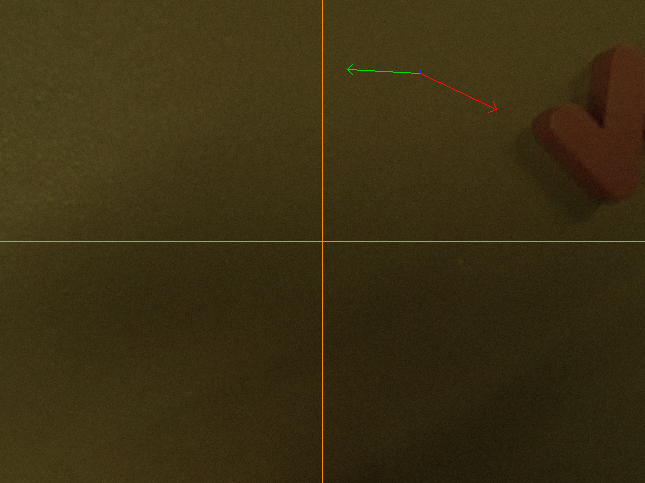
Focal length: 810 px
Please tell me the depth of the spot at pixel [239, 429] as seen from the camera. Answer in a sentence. The spot at pixel [239, 429] is at a depth of 15.7 cm.
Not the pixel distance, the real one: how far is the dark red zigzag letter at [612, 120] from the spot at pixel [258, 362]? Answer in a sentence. As the crow flies, the dark red zigzag letter at [612, 120] to the spot at pixel [258, 362] is 8.3 cm.
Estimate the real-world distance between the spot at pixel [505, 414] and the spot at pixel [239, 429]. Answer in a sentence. Measured in 3D, the distance from the spot at pixel [505, 414] to the spot at pixel [239, 429] is 5.4 cm.
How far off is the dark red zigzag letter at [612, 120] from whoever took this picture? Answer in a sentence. The dark red zigzag letter at [612, 120] has a depth from the camera of 15.8 cm.
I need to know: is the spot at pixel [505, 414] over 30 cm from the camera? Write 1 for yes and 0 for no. 0
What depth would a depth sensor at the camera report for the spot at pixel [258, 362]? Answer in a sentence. The camera is separated from the spot at pixel [258, 362] by 15.7 cm.
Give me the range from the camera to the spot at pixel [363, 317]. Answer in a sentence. The spot at pixel [363, 317] is at a depth of 16.0 cm.
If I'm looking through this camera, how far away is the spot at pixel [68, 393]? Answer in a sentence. The estimated depth of the spot at pixel [68, 393] from the camera is 15.1 cm.
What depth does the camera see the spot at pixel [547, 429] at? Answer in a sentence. The spot at pixel [547, 429] is at a depth of 16.7 cm.
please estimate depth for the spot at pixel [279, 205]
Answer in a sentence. Relative to the camera, the spot at pixel [279, 205] sits at a depth of 15.7 cm.
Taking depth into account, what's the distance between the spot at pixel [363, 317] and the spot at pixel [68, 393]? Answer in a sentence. Taking depth into account, the spot at pixel [363, 317] and the spot at pixel [68, 393] are 5.8 cm apart.
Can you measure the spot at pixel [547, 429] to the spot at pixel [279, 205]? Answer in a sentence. Between the spot at pixel [547, 429] and the spot at pixel [279, 205], the distance is 7.2 cm.
